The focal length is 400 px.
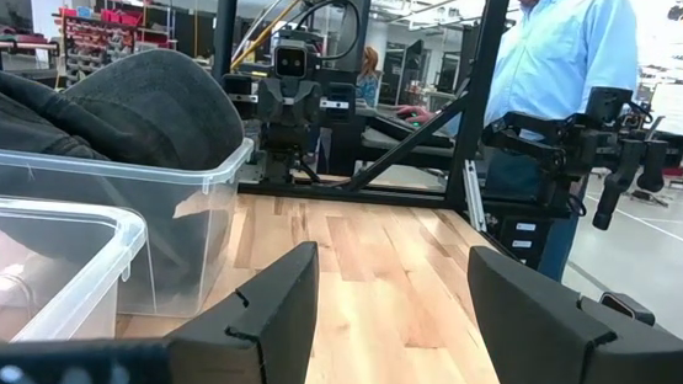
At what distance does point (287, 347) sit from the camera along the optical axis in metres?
0.08

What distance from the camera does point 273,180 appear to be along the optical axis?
75.7 centimetres

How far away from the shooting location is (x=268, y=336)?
6.6 centimetres

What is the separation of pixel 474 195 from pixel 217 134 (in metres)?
0.48

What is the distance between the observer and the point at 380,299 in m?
0.46

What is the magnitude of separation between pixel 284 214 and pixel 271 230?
0.07m

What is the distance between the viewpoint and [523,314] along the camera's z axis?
3.00 inches

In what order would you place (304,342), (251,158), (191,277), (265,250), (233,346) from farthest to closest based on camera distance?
(251,158)
(265,250)
(191,277)
(304,342)
(233,346)

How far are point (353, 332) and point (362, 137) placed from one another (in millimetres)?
753

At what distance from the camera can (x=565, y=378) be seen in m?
0.06

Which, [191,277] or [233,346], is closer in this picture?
[233,346]

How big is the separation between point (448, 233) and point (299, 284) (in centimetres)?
62.3

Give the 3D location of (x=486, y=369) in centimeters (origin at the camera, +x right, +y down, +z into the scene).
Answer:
(13.5, 16.5, 36.2)

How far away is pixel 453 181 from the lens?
786 mm

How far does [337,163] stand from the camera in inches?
43.15

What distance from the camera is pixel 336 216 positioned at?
0.68 m

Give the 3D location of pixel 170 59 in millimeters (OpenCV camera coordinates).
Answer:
(-197, -153, 468)

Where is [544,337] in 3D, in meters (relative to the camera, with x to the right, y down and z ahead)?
(0.037, 0.026, 0.069)

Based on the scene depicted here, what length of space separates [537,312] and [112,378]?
67mm

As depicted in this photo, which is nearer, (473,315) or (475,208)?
(473,315)

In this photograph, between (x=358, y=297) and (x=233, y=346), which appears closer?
(x=233, y=346)

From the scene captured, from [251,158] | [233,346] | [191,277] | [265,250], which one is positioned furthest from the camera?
[251,158]

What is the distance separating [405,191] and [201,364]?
0.79 meters
